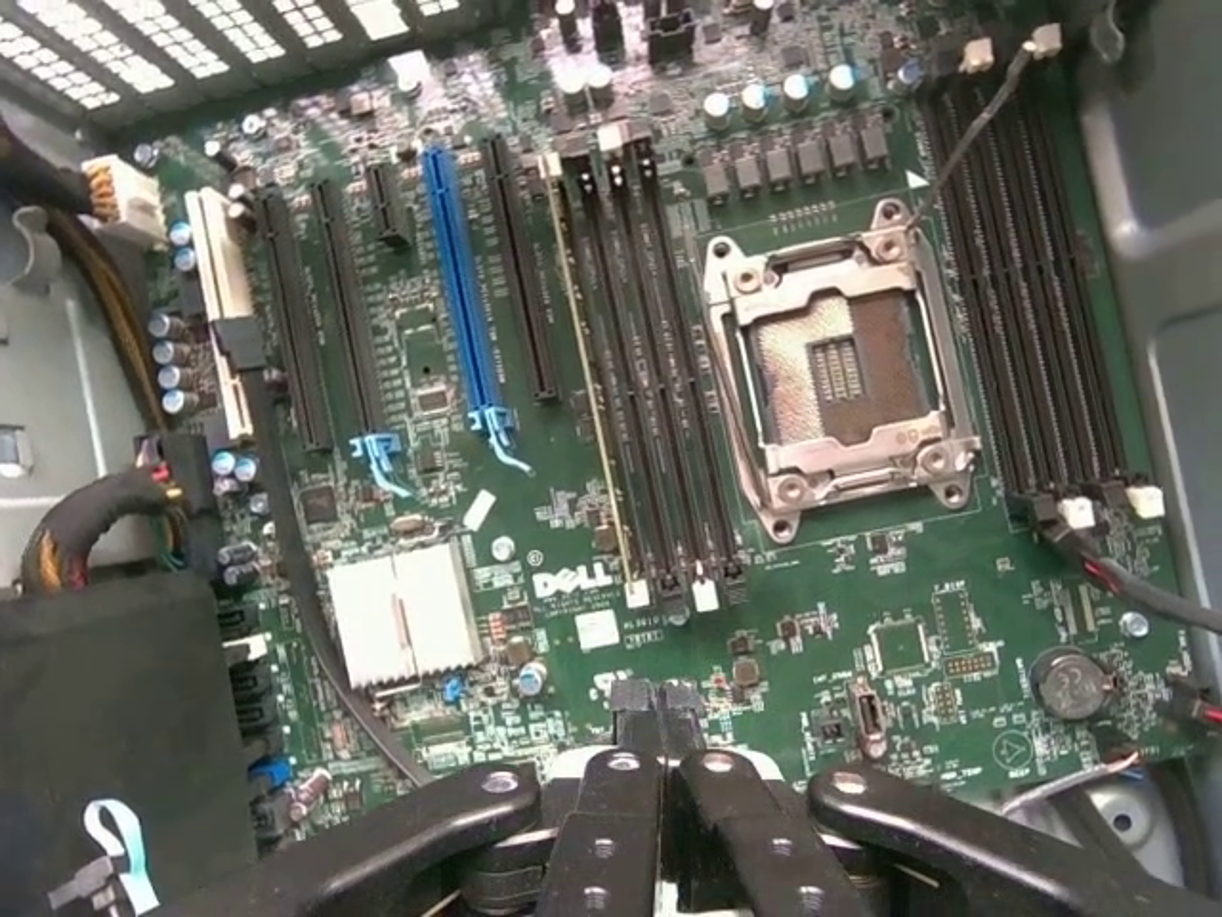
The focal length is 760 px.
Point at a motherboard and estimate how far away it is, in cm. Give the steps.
Position in the image: (646, 402)
Edges: (221, 500), (1122, 329)
Apparent size = √((1122 − 221)² + (500 − 329)²) = 917 px
True size ≈ 31.0 cm
Depth = focal length × true size ÷ apparent size = 760 × 31.0 ÷ 917 = 25.7 cm
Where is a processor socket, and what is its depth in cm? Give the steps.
Position in the image: (829, 333)
Edges: (811, 244), (866, 495)
Apparent size = √((866 − 811)² + (495 − 244)²) = 257 px
True size ≈ 8.4 cm
Depth = focal length × true size ÷ apparent size = 760 × 8.4 ÷ 257 = 24.8 cm
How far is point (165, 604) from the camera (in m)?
0.222
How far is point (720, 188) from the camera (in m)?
0.246
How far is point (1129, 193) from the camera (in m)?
0.233
